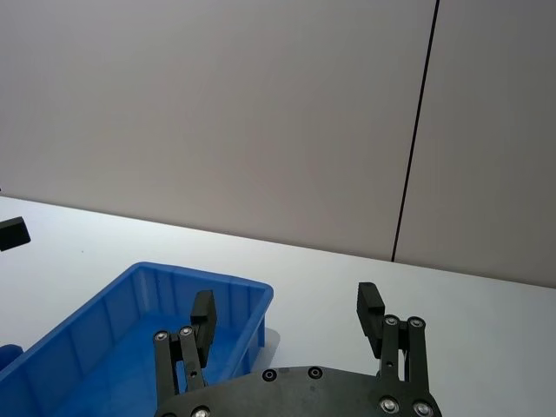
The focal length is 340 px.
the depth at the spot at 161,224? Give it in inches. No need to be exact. It's about 26in away.
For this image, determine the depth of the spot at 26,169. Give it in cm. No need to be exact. That's 73cm.
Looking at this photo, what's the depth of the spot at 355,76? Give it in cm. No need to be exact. The spot at 355,76 sits about 48cm away.
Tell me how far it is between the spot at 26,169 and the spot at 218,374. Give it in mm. 660mm
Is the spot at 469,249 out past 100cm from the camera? nope
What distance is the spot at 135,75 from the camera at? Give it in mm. The spot at 135,75 sits about 570mm away.
